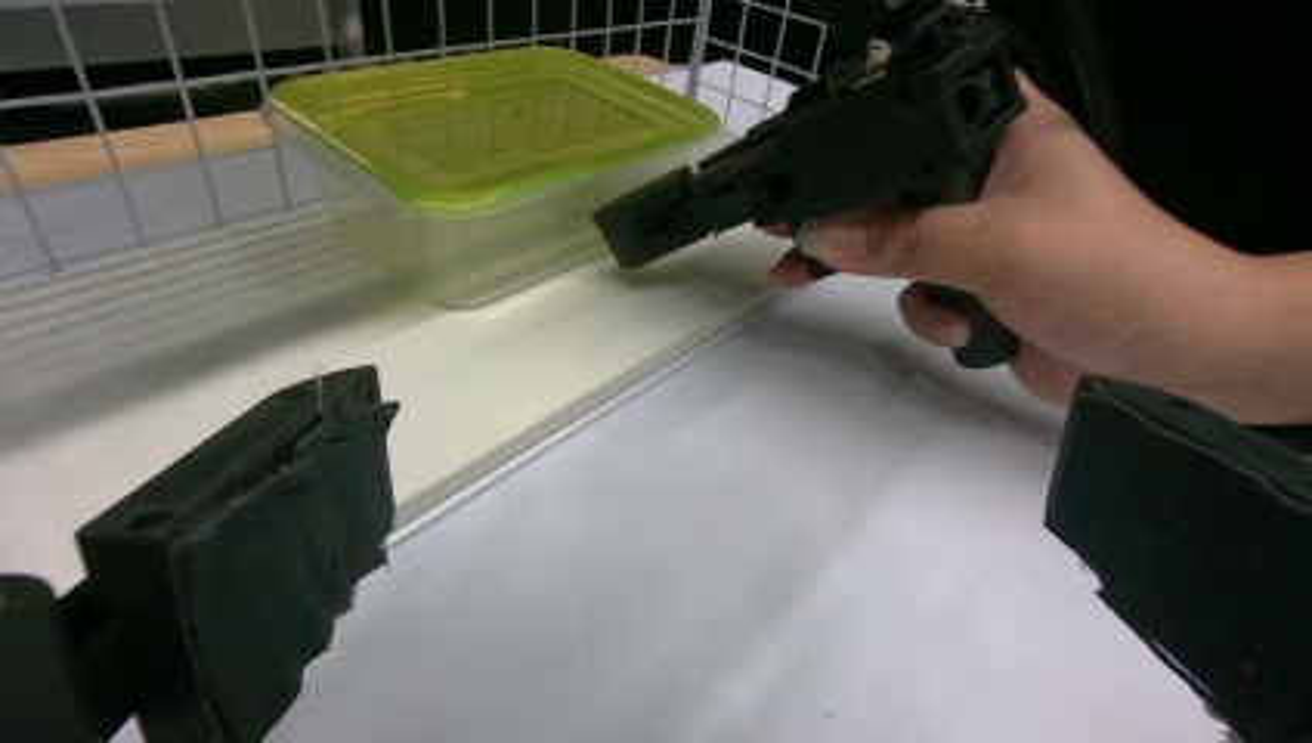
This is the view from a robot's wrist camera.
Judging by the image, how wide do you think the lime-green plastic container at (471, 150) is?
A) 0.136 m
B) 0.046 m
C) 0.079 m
A
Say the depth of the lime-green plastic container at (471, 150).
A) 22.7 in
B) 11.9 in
B
